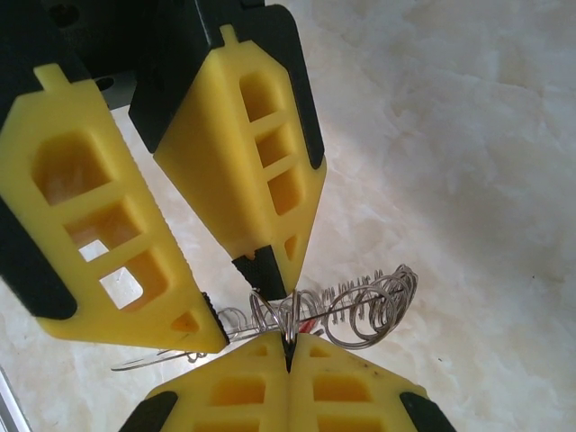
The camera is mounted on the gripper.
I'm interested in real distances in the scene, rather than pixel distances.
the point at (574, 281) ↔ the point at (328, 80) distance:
0.219 m.
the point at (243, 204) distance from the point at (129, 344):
0.039 m.
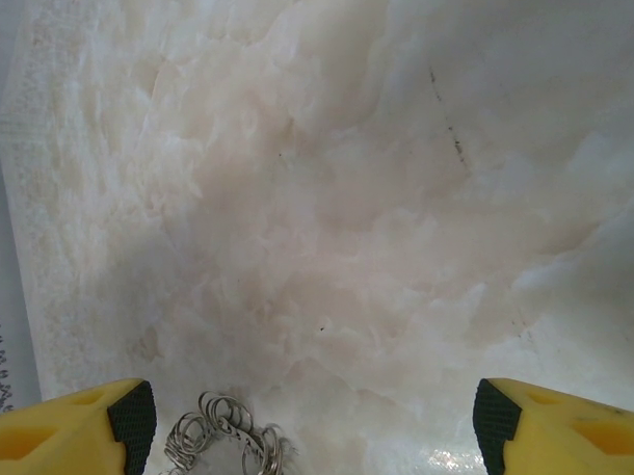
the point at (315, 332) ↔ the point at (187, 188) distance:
0.127 m.
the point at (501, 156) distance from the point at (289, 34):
0.107 m.
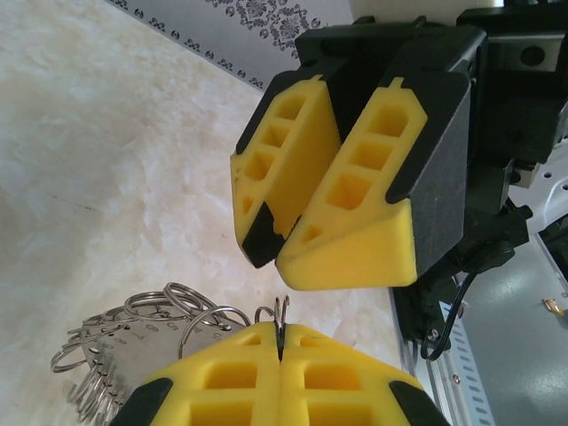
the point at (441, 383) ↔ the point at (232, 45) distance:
0.550 m.
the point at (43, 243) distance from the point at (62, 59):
0.212 m.
